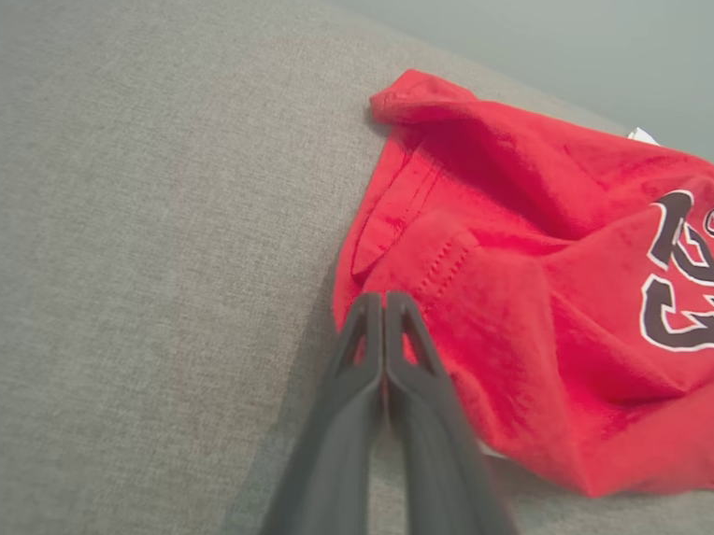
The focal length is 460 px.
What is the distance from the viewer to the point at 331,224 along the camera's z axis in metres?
0.191

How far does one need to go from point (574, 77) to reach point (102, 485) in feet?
2.500

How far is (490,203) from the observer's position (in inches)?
8.97

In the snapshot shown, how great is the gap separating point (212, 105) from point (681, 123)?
0.772 meters

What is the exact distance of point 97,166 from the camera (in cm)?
17.6

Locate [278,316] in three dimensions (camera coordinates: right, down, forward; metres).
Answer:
(-0.026, 0.017, 0.158)

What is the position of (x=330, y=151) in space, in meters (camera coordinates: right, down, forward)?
(-0.012, -0.055, 0.221)

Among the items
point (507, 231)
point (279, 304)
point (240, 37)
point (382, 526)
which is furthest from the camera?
point (240, 37)

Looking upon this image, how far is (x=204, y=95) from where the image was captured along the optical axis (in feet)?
0.726

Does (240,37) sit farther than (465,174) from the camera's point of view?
Yes

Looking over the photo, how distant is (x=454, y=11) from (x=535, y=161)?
0.525 m

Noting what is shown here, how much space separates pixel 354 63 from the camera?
0.959 ft

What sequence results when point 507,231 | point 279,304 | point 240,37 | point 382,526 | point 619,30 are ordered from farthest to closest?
1. point 619,30
2. point 240,37
3. point 507,231
4. point 279,304
5. point 382,526

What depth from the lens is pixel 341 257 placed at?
176mm

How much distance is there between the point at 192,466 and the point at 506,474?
0.328ft

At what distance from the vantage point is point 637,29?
1.997 feet

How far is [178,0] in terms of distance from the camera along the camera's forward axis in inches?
11.12

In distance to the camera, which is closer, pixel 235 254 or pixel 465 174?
pixel 235 254

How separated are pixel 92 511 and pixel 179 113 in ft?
0.522

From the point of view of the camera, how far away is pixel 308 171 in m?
0.208

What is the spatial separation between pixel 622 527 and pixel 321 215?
163mm

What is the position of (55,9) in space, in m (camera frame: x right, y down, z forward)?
(-0.153, -0.131, 0.239)

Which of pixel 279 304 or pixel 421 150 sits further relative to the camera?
pixel 421 150
